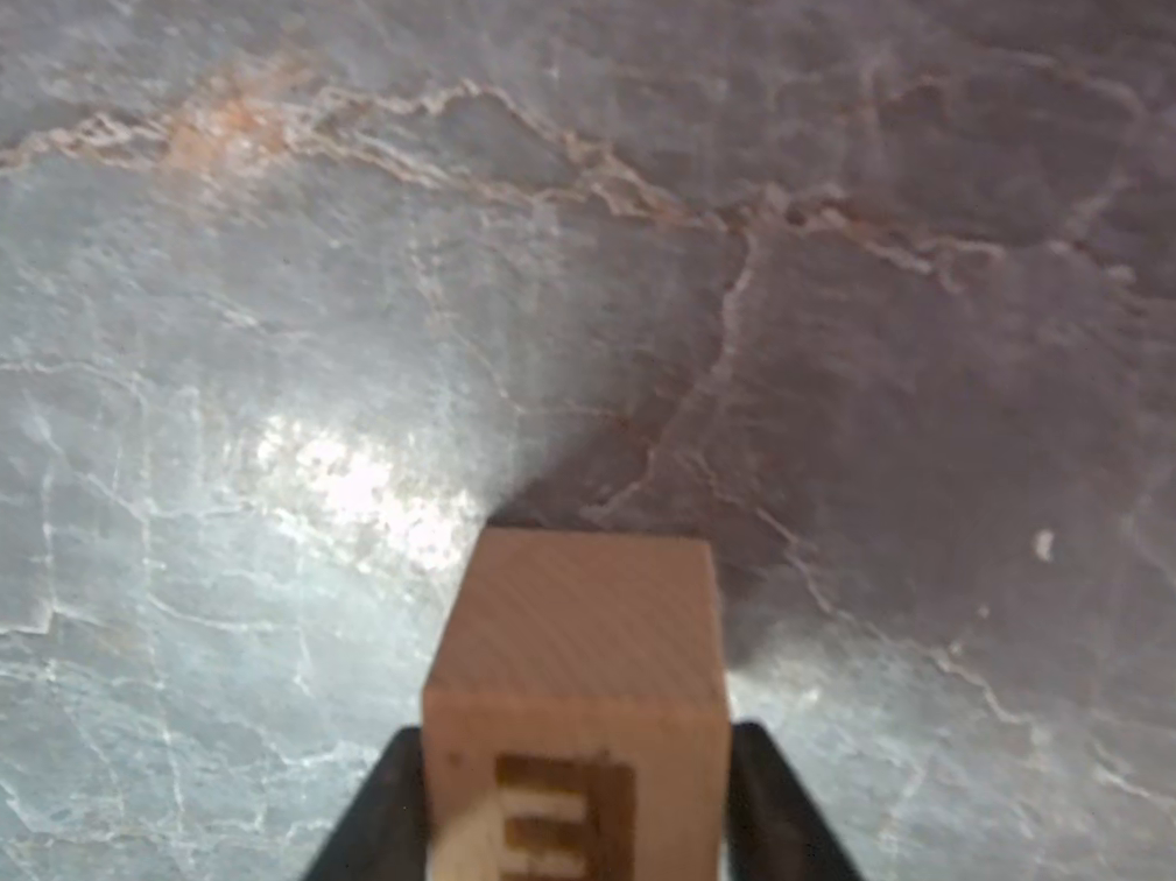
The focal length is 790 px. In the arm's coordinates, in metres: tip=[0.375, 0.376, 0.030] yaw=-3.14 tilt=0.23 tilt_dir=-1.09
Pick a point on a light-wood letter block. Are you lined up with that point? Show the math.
Light-wood letter block: pixel (577, 691)
Going straight down, the gripper lands at: (573, 782)
Error right in the picture ≈ 0.001 m
Error up in the picture ≈ 0.021 m
Picture right, in the arm's axes = (cos(yaw), sin(yaw)) = (cos(-3.14), sin(-3.14)) = (-1.000, -0.002)
Picture up, in the arm's axes = (-sin(yaw), cos(yaw)) = (0.002, -1.000)
Move = error right · picture right + error up · picture up = 0.001 · (-1.000, -0.002) + 0.021 · (0.002, -1.000) = (-0.001, -0.021) m
New position = tip + move = (0.375, 0.376) + (-0.001, -0.021) = (0.374, 0.355) m
Distance to move = √((-0.001)² + (-0.021)²) = 0.021 m
Lined up (within 0.02 m)? 0.021 ≥ 0.02, so no
